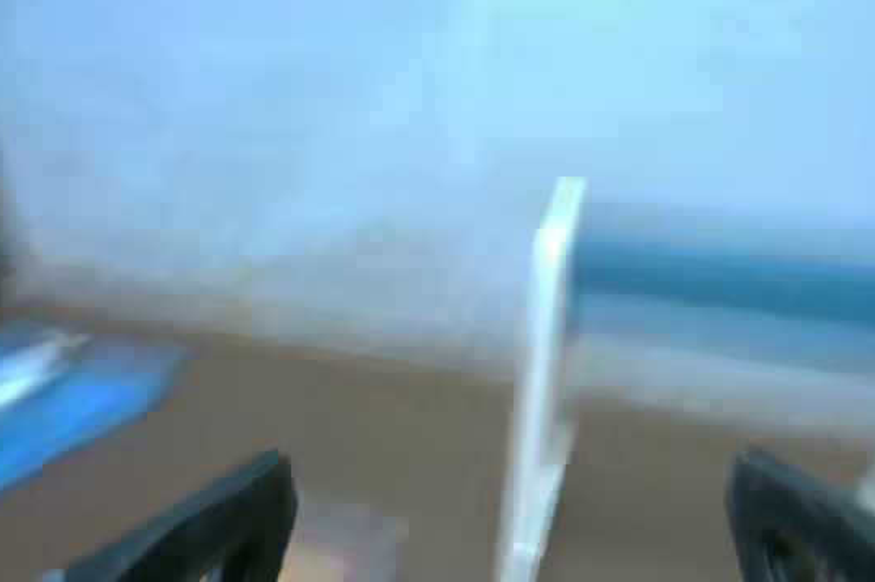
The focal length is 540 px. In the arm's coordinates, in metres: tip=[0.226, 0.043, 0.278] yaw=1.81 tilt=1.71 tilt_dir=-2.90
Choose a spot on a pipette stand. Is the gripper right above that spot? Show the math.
Pipette stand: pixel (776, 296)
Spot straight below the gripper: below the image
Gap right in the image ≈ 0.173 m
Gap up in the image ≈ 0.247 m
Image right, in the arm's axes = (cos(yaw), sin(yaw)) = (cos(1.81), sin(1.81)) = (-0.237, 0.972)
Image up, in the arm's axes = (-sin(yaw), cos(yaw)) = (-0.972, -0.237)
Move = gap right * image right + gap up * image up = 0.173 * (-0.237, 0.972) + 0.247 * (-0.972, -0.237) = (-0.281, 0.110) m
Goal = tip + move = (0.226, 0.043) + (-0.281, 0.110) = (-0.055, 0.153) m
Length of the move = sqrt((-0.281)^2 + 0.110^2) = 0.302 m
Lined up (within 0.02 m)? 0.302 >= 0.02, so no
